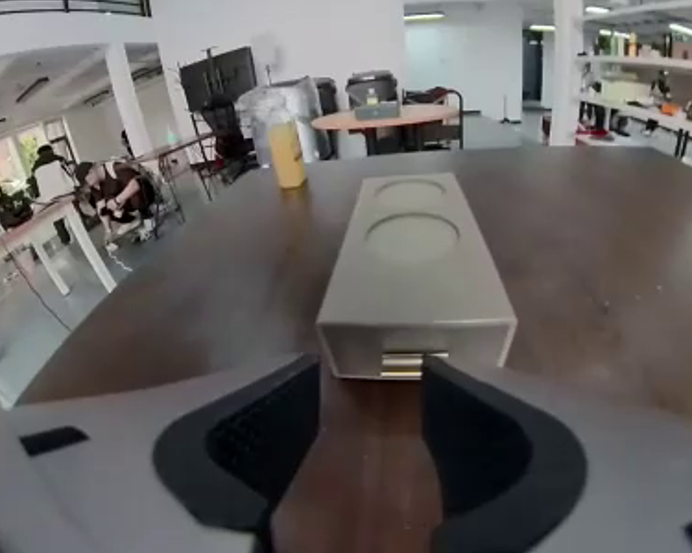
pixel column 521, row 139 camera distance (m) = 3.57
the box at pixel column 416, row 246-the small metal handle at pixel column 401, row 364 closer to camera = small metal handle
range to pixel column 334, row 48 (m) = 2.89
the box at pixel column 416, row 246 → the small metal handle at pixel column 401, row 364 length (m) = 0.10
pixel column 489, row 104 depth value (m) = 4.84
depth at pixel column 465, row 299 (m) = 0.17
